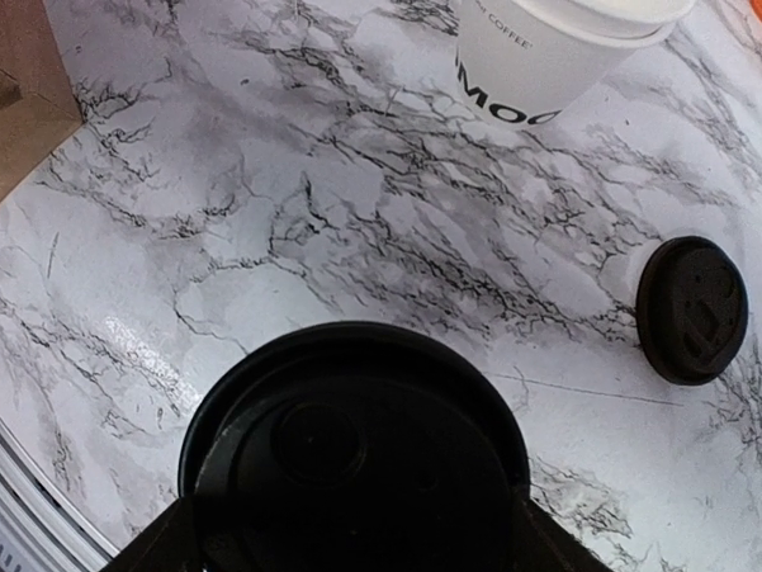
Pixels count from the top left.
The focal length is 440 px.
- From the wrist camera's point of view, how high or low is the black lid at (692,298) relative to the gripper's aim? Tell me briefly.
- A correction of 0.5 cm up.
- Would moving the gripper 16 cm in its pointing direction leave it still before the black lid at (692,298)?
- nope
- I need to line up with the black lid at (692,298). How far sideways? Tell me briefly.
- 19.2 cm right, more or less.
